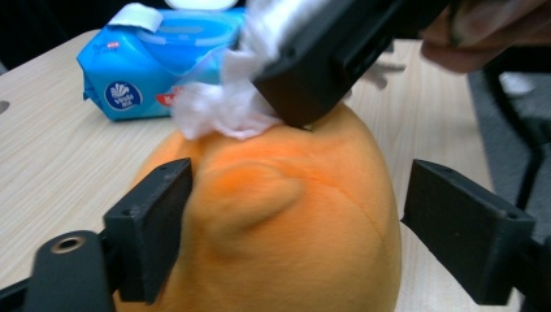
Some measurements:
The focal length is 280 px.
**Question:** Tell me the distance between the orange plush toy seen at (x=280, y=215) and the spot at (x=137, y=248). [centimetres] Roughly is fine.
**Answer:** Approximately 3 centimetres

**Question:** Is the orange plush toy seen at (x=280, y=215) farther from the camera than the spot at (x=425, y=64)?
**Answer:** No

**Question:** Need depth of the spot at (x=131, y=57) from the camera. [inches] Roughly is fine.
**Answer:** Approximately 10 inches

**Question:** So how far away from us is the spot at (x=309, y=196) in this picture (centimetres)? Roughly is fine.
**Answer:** Approximately 8 centimetres

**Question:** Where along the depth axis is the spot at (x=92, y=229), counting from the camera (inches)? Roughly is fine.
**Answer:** Approximately 8 inches

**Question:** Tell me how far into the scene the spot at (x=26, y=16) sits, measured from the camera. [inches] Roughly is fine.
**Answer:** Approximately 52 inches

